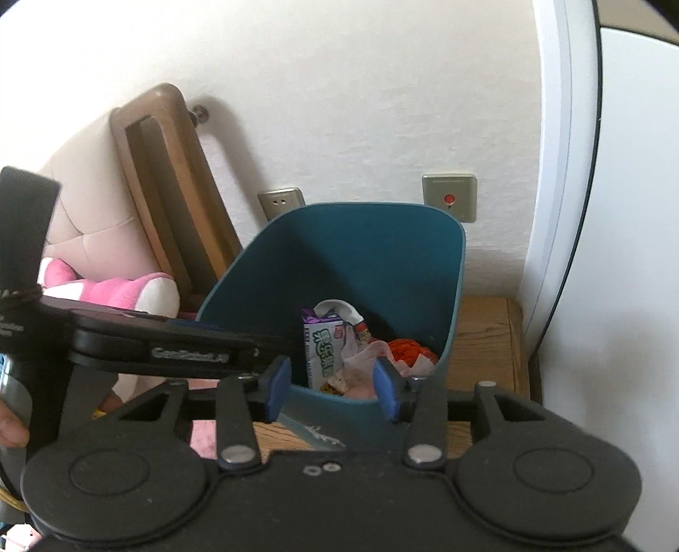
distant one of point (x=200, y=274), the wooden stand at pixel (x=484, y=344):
point (x=200, y=274)
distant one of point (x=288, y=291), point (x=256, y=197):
point (x=256, y=197)
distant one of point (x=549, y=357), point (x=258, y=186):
point (x=258, y=186)
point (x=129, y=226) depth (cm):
45.7
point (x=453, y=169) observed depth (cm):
41.2
